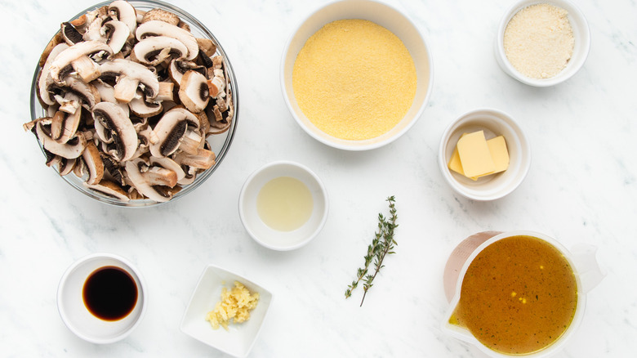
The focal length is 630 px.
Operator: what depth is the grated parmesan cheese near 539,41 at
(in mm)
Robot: The grated parmesan cheese near 539,41 has a depth from the camera of 553 millimetres.
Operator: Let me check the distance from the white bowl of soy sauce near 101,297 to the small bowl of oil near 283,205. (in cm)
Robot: The straight-line distance between the white bowl of soy sauce near 101,297 and the small bowl of oil near 283,205 is 17.5 centimetres.
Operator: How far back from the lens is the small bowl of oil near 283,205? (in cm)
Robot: In camera coordinates, the small bowl of oil near 283,205 has a depth of 56.3 centimetres.
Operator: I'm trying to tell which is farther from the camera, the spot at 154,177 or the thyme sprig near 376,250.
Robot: Looking at the spot at 154,177 and the thyme sprig near 376,250, the one further back is the thyme sprig near 376,250.
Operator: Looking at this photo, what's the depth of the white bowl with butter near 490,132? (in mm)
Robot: The camera is separated from the white bowl with butter near 490,132 by 565 millimetres.
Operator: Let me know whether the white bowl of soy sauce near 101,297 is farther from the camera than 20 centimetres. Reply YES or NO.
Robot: YES
